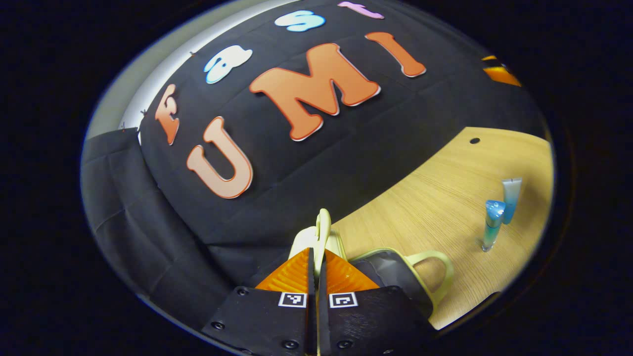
Question: camera to the wooden table at (435, 198) distance pls
No need to be exact.
Answer: about 16 in

Question: Work out which of pixel (314, 71) and pixel (333, 208) is closer to the camera.
Answer: pixel (314, 71)

Question: Calculate the distance from the wooden table at (435, 198) to pixel (392, 186). No need to be exact.
Answer: about 10 in

Question: For this image, determine the depth of pixel (235, 188). No need to be exact.
Answer: about 24 in

Question: closer one? pixel (392, 186) / pixel (392, 217)
Answer: pixel (392, 217)

Question: Report the point-to-point distance between pixel (254, 197) and pixel (365, 174). No need to be exact.
Answer: about 18 in

